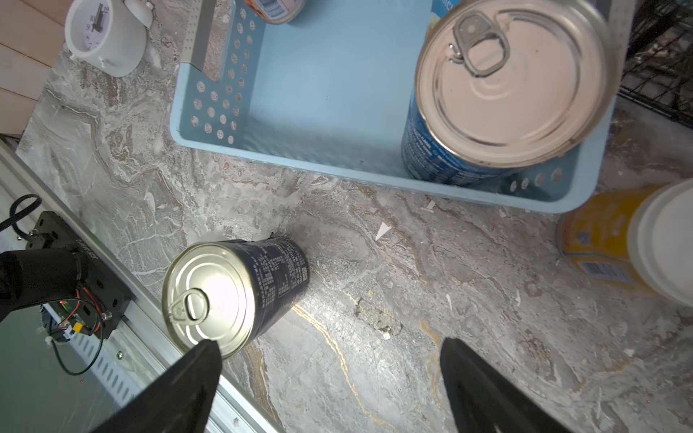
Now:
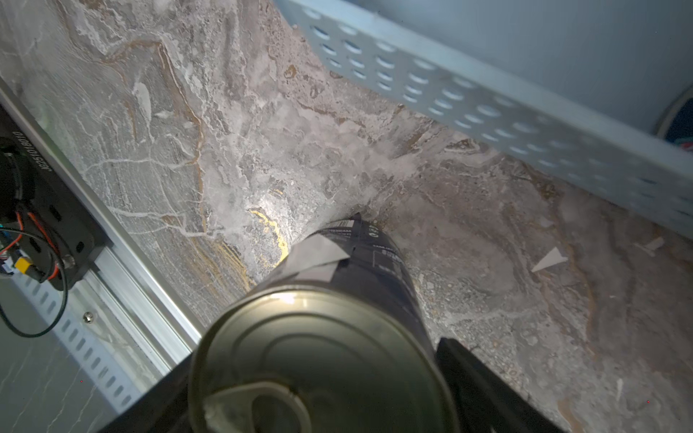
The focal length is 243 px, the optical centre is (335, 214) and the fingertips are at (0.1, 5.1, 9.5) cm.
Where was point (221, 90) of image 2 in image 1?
[192, 184]
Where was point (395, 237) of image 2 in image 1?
[298, 242]
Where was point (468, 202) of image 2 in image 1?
[331, 210]
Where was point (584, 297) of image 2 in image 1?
[408, 247]
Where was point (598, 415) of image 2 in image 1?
[445, 324]
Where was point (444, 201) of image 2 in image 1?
[318, 213]
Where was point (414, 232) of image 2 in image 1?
[307, 236]
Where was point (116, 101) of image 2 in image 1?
[135, 206]
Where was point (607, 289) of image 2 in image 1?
[418, 238]
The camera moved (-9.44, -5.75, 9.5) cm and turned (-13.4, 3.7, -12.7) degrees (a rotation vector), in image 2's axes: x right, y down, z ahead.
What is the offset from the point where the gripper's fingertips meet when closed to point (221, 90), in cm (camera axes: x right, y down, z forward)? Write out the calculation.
Match in image 1: (192, 184)
Lens distortion: small
With the camera's turn undone = (192, 184) rotated by (13.4, -3.7, 12.7) degrees = (176, 84)
Shift in x = 176 - 221 = -45 px
Pixels from centre = 176 - 335 = -159 px
Depth = (focal length * move right - pixels from centre * move ahead) / shift = (243 * (-9.44) - (-159) * 9.5) / (-45) = (-2293.92 - (-1510.5)) / (-45) = -783.42 / (-45) = 17.4 cm
Right of the camera ≈ -8.1 cm
Down from the camera ≈ -8.2 cm
From the fingertips = (right, down, depth) - fingertips = (-8.1, -8.2, 17.4) - (0.1, 5.1, 9.5) = (-8.2, -13.3, 7.9) cm
If I closed now, would that point be between the fingertips? no
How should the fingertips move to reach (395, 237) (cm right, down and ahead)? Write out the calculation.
Match in image 1: (298, 242)
Lens distortion: small
With the camera's turn undone = (298, 242) rotated by (13.4, -3.7, 12.7) degrees = (283, 175)
Shift in x = 283 - 395 = -112 px
Pixels from centre = 283 - 335 = -52 px
Depth = (focal length * move right - pixels from centre * move ahead) / shift = (243 * (-9.44) - (-52) * 9.5) / (-112) = (-2293.92 - (-494)) / (-112) = -1799.92 / (-112) = 16.1 cm
Right of the camera = (x - centre x) * depth / focal length = (395 - 335) * 16.1 / 243 = 4.0 cm
Down from the camera = (y - centre y) * depth / focal length = (237 - 214) * 16.1 / 243 = 1.5 cm
From the fingertips = (right, down, depth) - fingertips = (4.0, 1.5, 16.1) - (0.1, 5.1, 9.5) = (3.9, -3.6, 6.6) cm
If I closed now, would that point be between the fingertips? no
